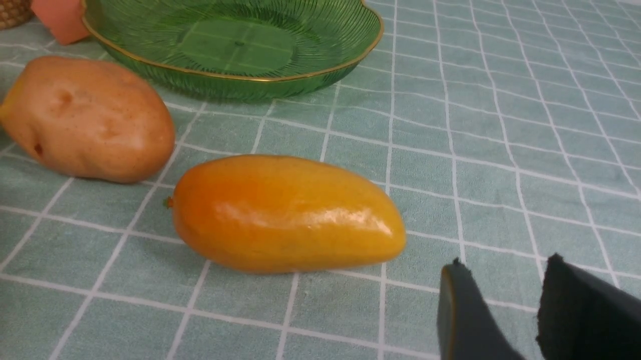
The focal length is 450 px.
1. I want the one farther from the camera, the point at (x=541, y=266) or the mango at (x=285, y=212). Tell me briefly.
The point at (x=541, y=266).
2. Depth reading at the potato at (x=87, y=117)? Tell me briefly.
Estimated at 23.9 cm.
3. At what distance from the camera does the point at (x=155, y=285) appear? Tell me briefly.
Maybe 23.0 cm.
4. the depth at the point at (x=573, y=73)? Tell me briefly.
Estimated at 46.8 cm.
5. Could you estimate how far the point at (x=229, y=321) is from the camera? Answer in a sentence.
I'd say 22.1 cm.
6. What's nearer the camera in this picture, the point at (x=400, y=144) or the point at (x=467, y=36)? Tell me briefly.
Going with the point at (x=400, y=144).
